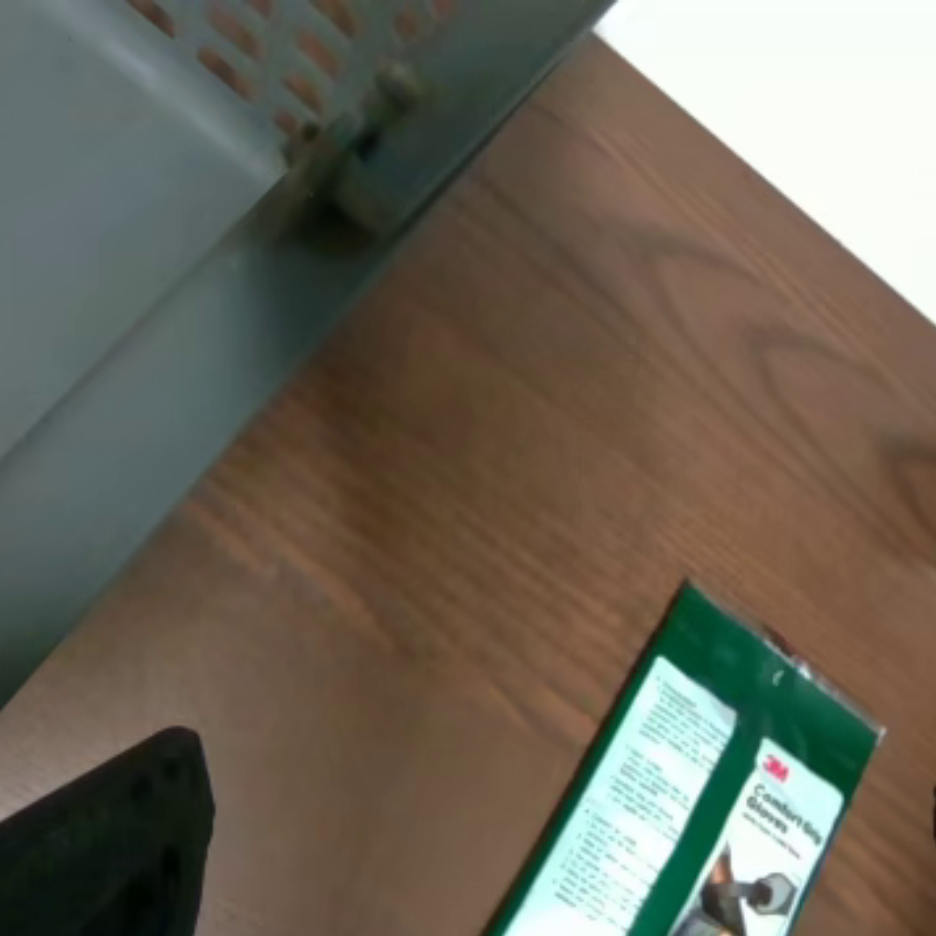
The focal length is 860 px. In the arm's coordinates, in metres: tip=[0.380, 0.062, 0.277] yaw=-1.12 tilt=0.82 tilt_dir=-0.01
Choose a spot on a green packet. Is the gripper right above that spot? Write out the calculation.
Green packet: at (682, 850)
Where the gripper would land: (264, 717)
Gap right in the image ≈ 0.187 m
Gap up in the image ≈ -0.058 m
Image right, in the arm's axes = (cos(yaw), sin(yaw)) = (cos(-1.12), sin(-1.12)) = (0.436, -0.900)
Image up, in the arm's axes = (-sin(yaw), cos(yaw)) = (0.900, 0.436)
Move = gap right × image right + gap up × image up = 0.187 × (0.436, -0.900) + (-0.058) × (0.900, 0.436) = (0.029, -0.194) m
Target = tip + move = (0.380, 0.062) + (0.029, -0.194) = (0.409, -0.132) m
Distance to move = √(0.029² + (-0.194)²) = 0.196 m
Lined up (within 0.02 m)? 0.196 ≥ 0.02, so no
